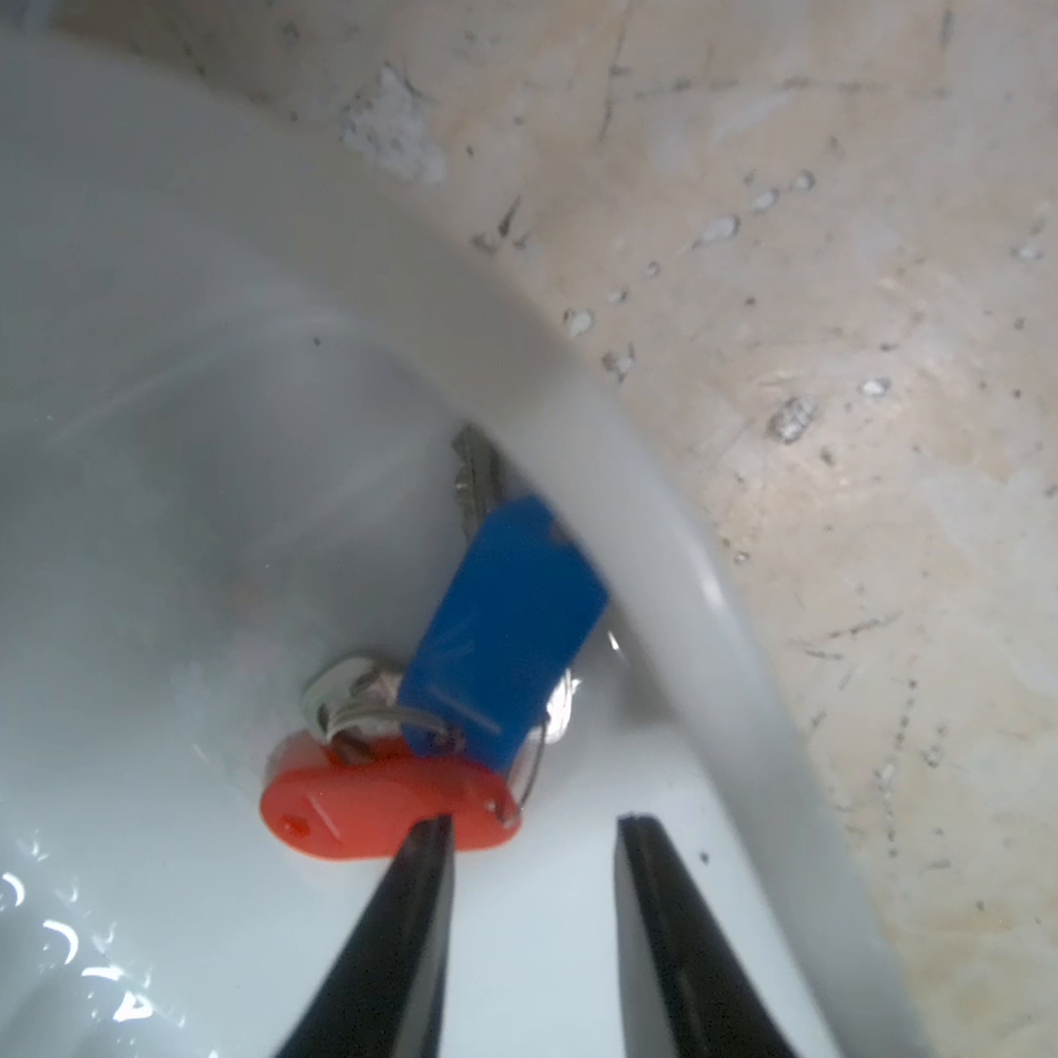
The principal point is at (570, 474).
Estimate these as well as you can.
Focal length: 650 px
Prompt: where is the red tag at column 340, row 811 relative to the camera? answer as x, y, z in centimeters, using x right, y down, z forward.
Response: (-3.8, 5.5, 11.5)

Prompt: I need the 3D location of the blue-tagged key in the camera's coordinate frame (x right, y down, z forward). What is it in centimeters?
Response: (-0.4, 1.7, 10.1)

